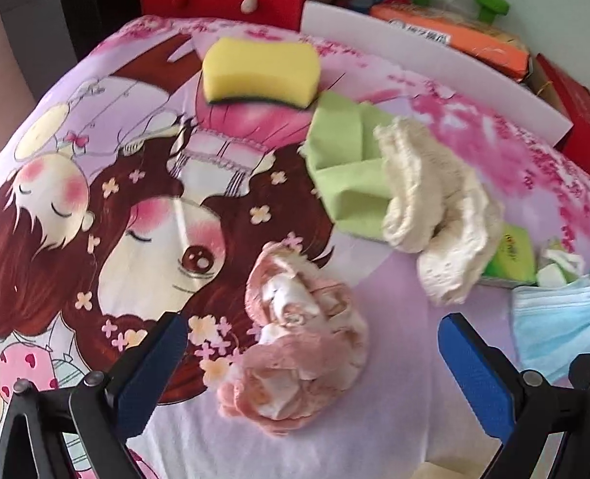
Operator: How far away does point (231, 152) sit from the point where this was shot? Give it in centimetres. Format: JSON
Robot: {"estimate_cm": 20.2}
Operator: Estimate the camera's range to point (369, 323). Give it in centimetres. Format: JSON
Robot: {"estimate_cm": 16.0}
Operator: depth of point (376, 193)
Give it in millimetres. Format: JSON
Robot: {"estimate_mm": 157}
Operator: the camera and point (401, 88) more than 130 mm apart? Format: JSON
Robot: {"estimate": true}
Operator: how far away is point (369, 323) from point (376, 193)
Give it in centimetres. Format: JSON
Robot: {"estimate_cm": 7.3}
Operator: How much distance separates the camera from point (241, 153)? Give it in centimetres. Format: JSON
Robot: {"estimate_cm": 20.3}
